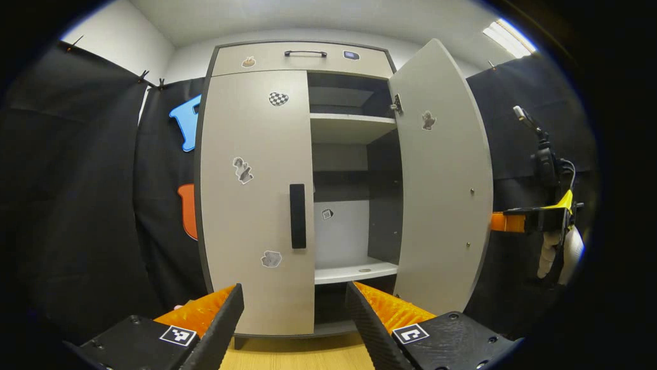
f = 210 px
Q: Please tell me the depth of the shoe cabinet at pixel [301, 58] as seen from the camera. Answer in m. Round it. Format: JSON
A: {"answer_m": 0.44}
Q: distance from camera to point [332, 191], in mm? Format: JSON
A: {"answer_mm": 724}
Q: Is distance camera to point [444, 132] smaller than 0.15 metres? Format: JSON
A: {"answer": false}
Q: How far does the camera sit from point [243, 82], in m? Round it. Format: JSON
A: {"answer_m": 0.40}
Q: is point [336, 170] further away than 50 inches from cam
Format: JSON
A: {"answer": false}
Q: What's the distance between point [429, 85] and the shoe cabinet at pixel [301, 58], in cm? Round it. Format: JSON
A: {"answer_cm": 33}
